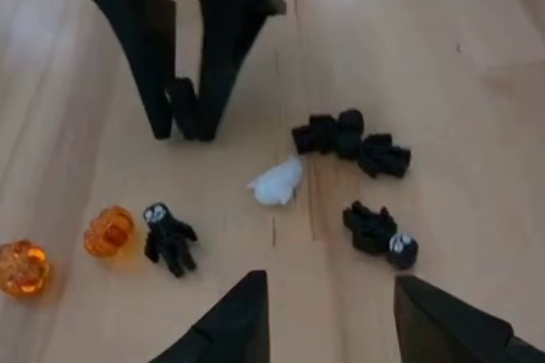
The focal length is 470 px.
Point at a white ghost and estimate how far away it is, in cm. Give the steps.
Pixel: (273, 186)
Endpoints: (256, 199), (302, 171)
Apparent size = sqrt((302 - 256)^2 + (199 - 171)^2) = 54 px
Actual size: about 2.4 cm
Distance from the camera = focal length * actual size / apparent size = 470 * 2.4 / 54 = 20.9 cm
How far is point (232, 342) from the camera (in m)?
0.070
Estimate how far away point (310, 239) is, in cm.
19.4
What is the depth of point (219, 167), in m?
0.222
